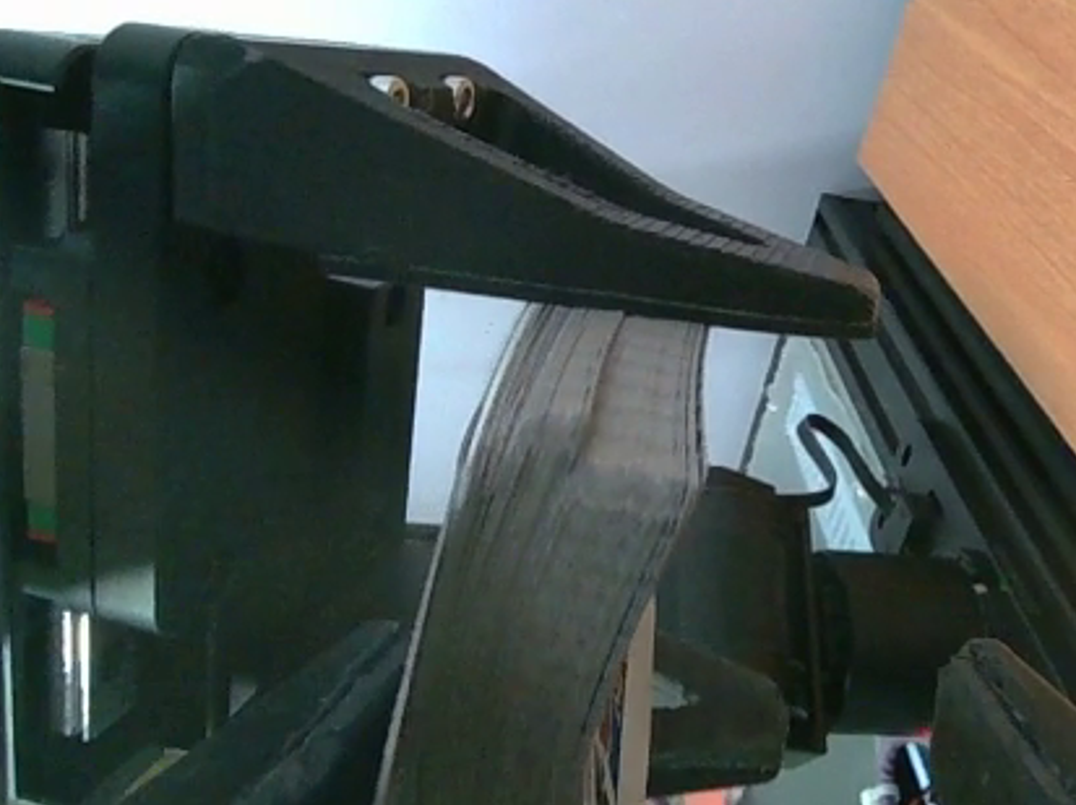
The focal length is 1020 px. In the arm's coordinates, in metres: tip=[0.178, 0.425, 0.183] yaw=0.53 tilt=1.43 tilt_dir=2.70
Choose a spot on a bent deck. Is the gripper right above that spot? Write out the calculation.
Bent deck: at (538, 616)
Spot straight below the gripper: (692, 690)
Offset right in the image: about 0.019 m, after correcting for the viewing angle (in raw pixels, the point is left of the landing spot)
Offset up in the image: about 0.001 m
Image right, in the arm's axes = (cos(yaw), sin(yaw)) = (cos(0.53), sin(0.53)) = (0.863, 0.506)
Image up, in the arm's axes = (-sin(yaw), cos(yaw)) = (-0.506, 0.863)
Move = offset right * image right + offset up * image up = 0.019 * (0.863, 0.506) + 0.001 * (-0.506, 0.863) = (0.016, 0.010) m
Target = tip + move = (0.178, 0.425) + (0.016, 0.010) = (0.194, 0.435) m
Length of the move = sqrt(0.016^2 + 0.010^2) = 0.019 m
Lined up (within 0.02 m)? 0.019 < 0.02, so yes
